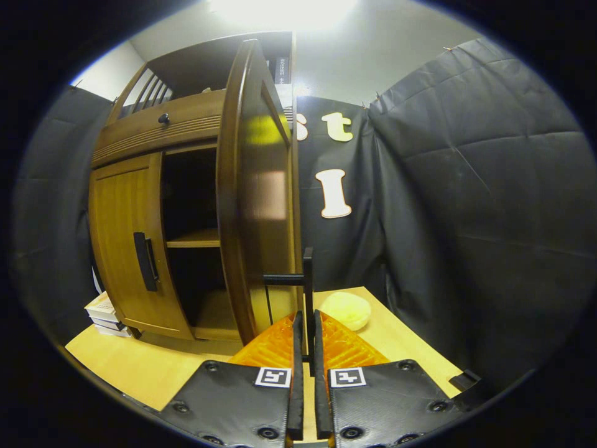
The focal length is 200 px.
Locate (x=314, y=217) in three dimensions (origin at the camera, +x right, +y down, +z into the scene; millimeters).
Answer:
(87, -39, 1053)

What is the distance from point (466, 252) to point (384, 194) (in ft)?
1.81

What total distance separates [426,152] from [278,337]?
901mm

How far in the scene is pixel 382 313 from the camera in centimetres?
59.4

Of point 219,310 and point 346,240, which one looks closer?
point 219,310

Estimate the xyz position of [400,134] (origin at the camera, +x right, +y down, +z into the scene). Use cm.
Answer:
(50.5, -51.8, 82.0)

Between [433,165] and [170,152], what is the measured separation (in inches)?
34.87

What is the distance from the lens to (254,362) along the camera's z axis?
70 millimetres

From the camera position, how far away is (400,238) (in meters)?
0.87

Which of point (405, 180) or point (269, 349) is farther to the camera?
point (405, 180)

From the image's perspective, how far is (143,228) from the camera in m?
0.34

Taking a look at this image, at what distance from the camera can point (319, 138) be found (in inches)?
41.69

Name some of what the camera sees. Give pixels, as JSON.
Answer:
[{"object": "open door", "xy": [257, 193]}]

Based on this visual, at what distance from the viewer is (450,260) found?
618mm

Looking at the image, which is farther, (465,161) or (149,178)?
(465,161)

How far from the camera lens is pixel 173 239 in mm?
371

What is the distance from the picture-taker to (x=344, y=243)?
3.614ft

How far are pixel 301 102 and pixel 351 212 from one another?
85.4 centimetres
